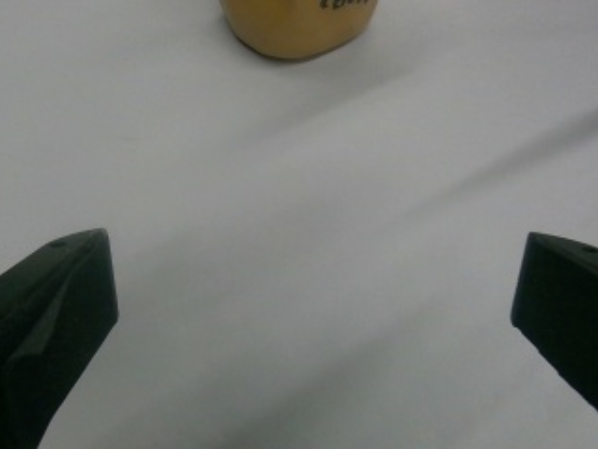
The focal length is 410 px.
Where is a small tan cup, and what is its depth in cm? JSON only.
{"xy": [298, 23], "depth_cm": 18.1}
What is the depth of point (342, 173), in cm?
17.2
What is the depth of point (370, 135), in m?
0.18
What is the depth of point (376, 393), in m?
0.13
